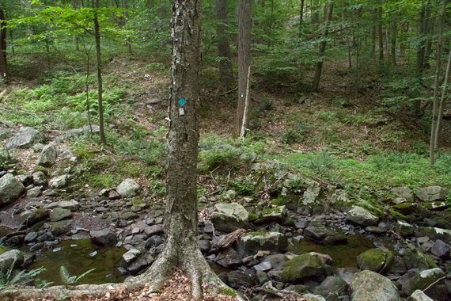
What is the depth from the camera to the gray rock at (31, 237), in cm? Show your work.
Edge pixels: (24, 237), (37, 237)
Actual size across the view ≈ 26.0 cm
Size in pixels = 37 - 24 = 13 px
Focal length ≈ 310 px
Depth = focal length · actual size / size in pixels = 310 · 26.0 / 13 = 620.0 cm
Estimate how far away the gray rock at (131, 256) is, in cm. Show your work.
Edge pixels: (123, 260), (138, 249)
Actual size across the view ≈ 34.1 cm
Size in pixels = √((138 - 123)² + (260 - 249)²) = 19 px
Depth = focal length · actual size / size in pixels = 310 · 34.1 / 19 = 556.4 cm
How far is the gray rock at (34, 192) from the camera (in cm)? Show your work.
Edge pixels: (26, 191), (42, 191)
Actual size across the view ≈ 37.8 cm
Size in pixels = 42 - 26 = 16 px
Depth = focal length · actual size / size in pixels = 310 · 37.8 / 16 = 732.4 cm
